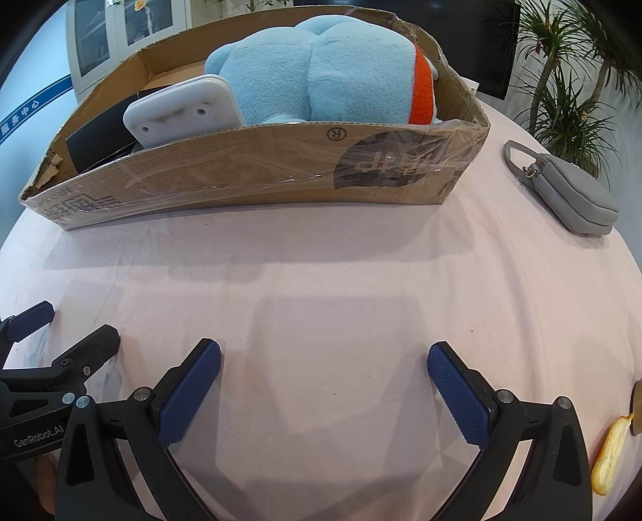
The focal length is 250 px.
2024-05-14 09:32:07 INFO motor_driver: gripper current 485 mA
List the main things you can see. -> Cardboard box, blue plush, white device, gray pouch, potted plants, black grippers, yellow item
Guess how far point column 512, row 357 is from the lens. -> Approx. 11.9 centimeters.
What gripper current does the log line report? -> The log line reports a gripper current of 485 mA.
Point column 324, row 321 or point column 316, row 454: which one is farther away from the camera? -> Point column 324, row 321.
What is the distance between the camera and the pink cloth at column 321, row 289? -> Approx. 14.6 centimeters.
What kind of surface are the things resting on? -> A table covered with a pale pinkish cloth
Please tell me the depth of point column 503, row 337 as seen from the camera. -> Approx. 12.6 centimeters.
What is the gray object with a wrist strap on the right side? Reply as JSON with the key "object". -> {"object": "pouch"}
